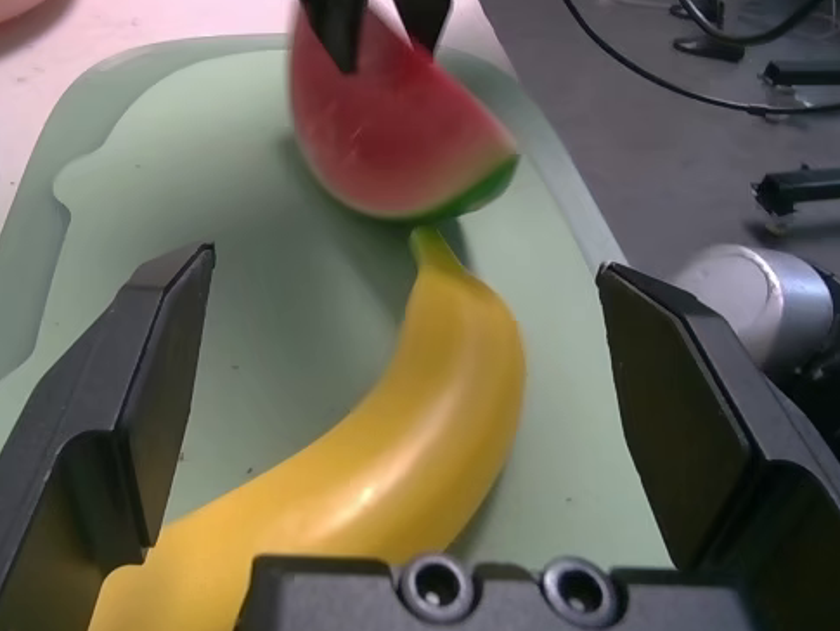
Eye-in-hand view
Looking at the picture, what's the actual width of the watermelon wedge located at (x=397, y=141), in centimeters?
6 centimeters
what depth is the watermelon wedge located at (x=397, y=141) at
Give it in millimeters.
227 millimeters
